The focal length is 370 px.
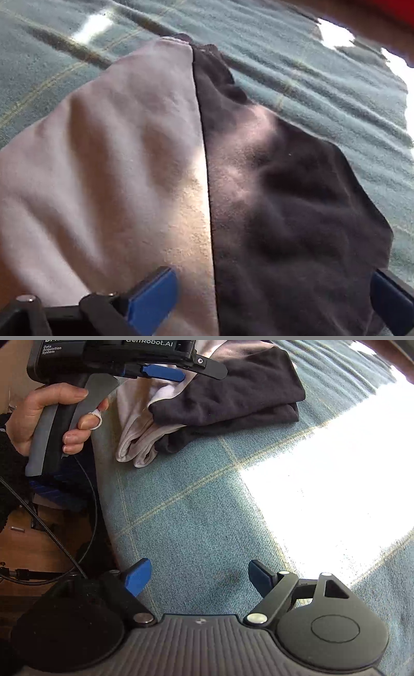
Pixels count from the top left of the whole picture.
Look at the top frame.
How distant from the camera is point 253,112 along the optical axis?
258 millimetres

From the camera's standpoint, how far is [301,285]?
17.7 cm

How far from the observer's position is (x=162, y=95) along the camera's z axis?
8.79 inches

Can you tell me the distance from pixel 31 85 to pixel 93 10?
139 mm

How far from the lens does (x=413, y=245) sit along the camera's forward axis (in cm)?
25.0

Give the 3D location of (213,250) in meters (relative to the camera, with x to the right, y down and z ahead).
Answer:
(0.003, 0.039, 0.174)

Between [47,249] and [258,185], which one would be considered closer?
[47,249]

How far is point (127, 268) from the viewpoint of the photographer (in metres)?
0.159

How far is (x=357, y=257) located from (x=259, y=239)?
66 millimetres

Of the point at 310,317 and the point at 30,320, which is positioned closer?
the point at 30,320

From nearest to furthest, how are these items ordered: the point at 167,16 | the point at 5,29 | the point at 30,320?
the point at 30,320
the point at 5,29
the point at 167,16

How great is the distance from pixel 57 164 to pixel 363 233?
18.4 centimetres

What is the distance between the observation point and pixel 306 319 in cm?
16.6

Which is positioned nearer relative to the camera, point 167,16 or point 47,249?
point 47,249

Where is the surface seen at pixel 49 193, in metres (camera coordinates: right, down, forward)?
(-0.078, 0.011, 0.170)

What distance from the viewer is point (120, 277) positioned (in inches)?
6.14

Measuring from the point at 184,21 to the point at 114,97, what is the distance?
0.686 ft

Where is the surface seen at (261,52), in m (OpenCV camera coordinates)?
(0.055, -0.124, 0.378)

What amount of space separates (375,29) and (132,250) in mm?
523

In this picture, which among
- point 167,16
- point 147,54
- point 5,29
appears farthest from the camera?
point 167,16

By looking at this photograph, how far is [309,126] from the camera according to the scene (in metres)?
0.315

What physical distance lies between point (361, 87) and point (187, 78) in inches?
9.20

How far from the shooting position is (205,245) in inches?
6.84
